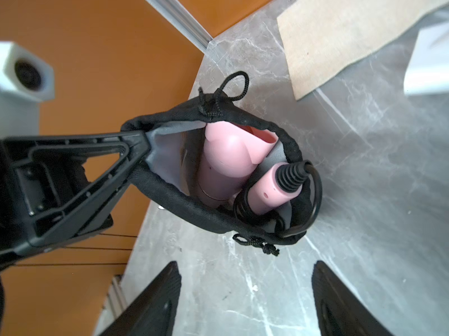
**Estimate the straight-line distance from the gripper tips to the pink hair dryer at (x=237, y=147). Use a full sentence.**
The pink hair dryer at (x=237, y=147) lies roughly 8.8 centimetres from the fingertips.

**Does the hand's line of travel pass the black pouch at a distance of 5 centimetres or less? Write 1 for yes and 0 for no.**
0

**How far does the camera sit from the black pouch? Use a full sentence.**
Relative to the camera, the black pouch sits at a depth of 14.4 centimetres.

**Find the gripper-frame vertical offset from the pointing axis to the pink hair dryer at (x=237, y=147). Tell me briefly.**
Move 3.0 centimetres up.

